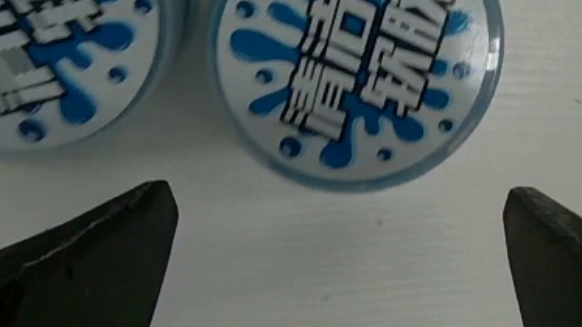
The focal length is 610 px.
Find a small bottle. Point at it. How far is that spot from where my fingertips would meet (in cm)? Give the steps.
Where the fingertips would meet: pixel (336, 199), depth ≈ 14.9 cm
Small bottle: pixel (355, 38), depth ≈ 12.8 cm
Forward = object depth - fingertip depth = 12.8 - 14.9 = -2.1 cm
Right of the fingertips ≈ 0.5 cm
Down from the fingertips ≈ -3.6 cm
Distance = sqrt(forward^2 + right^2 + down^2) = sqrt((-2.1)^2 + 0.5^2 + (-3.6)^2) = 4.2 cm
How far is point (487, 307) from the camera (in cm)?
25.2
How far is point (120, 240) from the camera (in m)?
0.12
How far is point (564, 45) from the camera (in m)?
0.21
